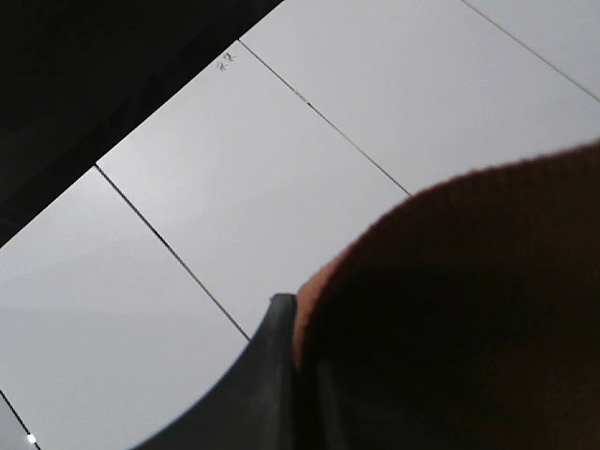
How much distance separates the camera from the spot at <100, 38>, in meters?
The estimated depth of the spot at <100, 38> from the camera is 1.87 meters.
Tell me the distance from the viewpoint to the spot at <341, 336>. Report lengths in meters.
The distance from the camera to the spot at <341, 336> comes out to 0.09 meters.
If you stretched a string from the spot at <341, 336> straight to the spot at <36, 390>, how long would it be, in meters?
Measured point to point, the spot at <341, 336> and the spot at <36, 390> are 0.87 meters apart.
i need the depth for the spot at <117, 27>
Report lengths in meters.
Relative to the camera, the spot at <117, 27> sits at a depth of 1.88 meters.
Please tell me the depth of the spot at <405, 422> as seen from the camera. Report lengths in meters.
The spot at <405, 422> has a depth from the camera of 0.06 meters.
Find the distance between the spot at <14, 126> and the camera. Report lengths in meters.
The spot at <14, 126> is at a depth of 1.79 meters.
